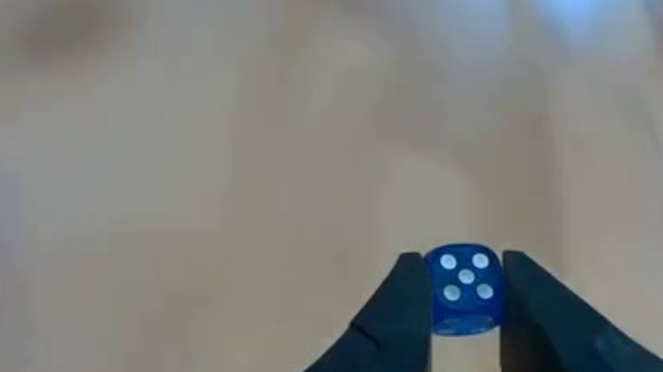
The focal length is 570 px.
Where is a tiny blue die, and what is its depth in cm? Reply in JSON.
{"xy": [465, 290], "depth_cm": 9.9}
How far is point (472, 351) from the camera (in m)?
0.231
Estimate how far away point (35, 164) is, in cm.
25.2
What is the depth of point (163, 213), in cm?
24.7
